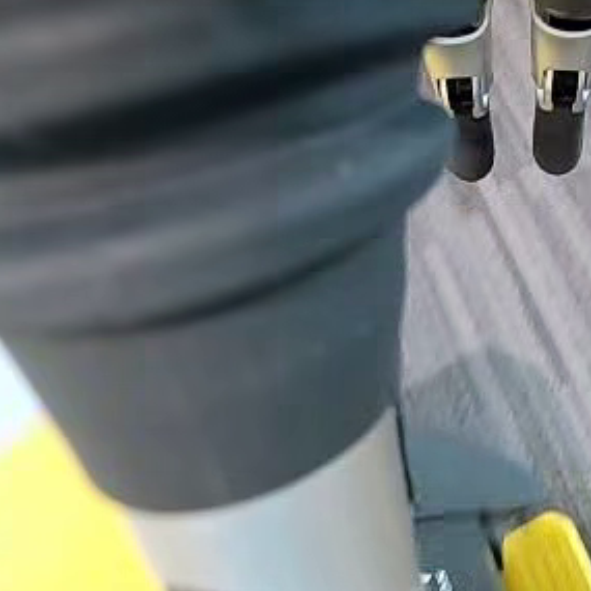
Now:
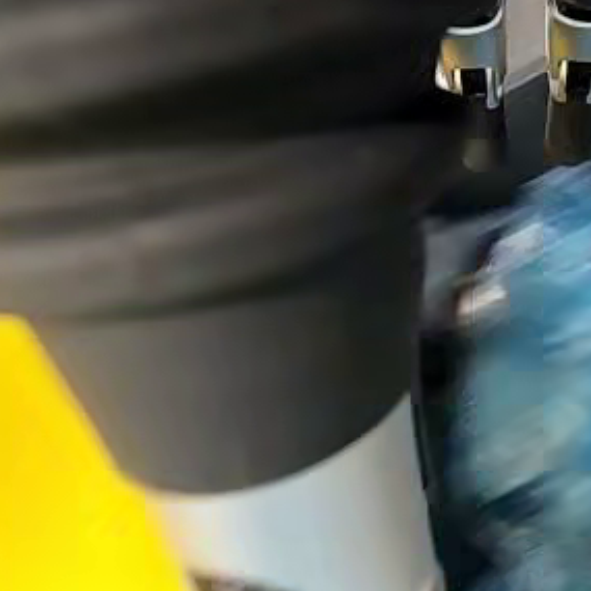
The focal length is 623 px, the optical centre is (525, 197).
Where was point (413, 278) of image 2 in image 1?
on the gripper
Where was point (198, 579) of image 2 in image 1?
on the gripper
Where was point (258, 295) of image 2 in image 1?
on the gripper
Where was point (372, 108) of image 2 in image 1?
on the gripper
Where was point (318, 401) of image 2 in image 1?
on the gripper
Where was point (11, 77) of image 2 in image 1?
on the gripper
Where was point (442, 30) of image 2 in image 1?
on the gripper
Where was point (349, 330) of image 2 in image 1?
on the gripper
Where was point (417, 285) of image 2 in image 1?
on the gripper
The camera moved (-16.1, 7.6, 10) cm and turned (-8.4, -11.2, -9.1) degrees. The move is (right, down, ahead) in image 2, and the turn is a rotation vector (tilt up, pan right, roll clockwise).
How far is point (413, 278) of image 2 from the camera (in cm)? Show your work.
Same point in image 1: it moves with the camera, so can't triangulate
Depth by eye: about 6.7 cm
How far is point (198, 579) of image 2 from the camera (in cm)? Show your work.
Same point in image 1: it moves with the camera, so can't triangulate
Depth by eye: about 6.7 cm
